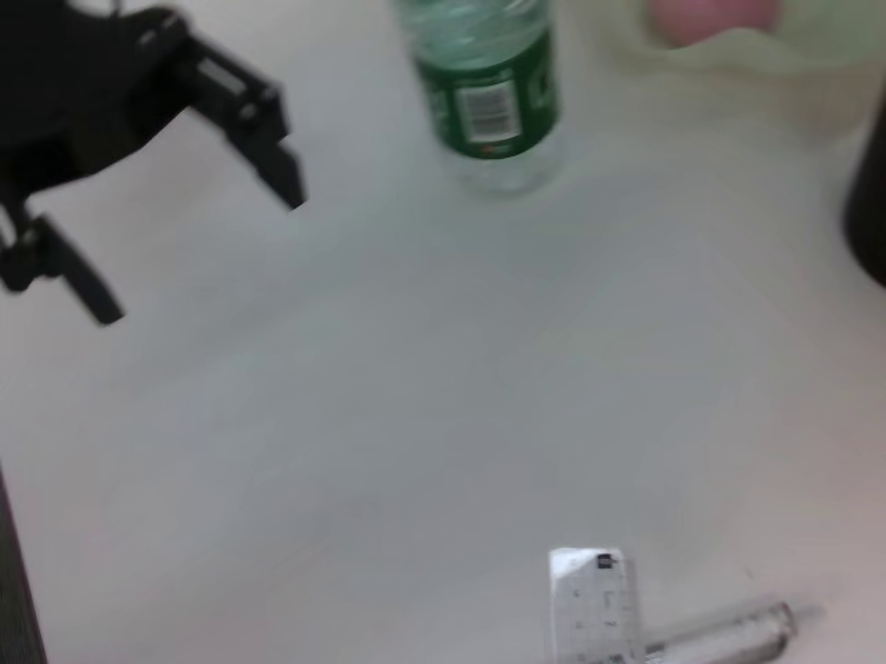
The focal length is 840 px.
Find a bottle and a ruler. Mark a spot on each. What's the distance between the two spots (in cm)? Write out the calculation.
Bottle: at (481, 51), depth ≈ 31.3 cm
Ruler: at (595, 612), depth ≈ 28.4 cm
Gap across the image ≈ 20.2 cm
Depth gap = 31.3 - 28.4 = 2.9 cm
Straight-line distance = sqrt(gap across the image^2 + depth gap^2) = sqrt(20.2^2 + 2.9^2) = 20.4 cm
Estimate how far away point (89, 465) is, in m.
0.354
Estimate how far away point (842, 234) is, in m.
0.349
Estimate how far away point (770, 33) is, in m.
0.399
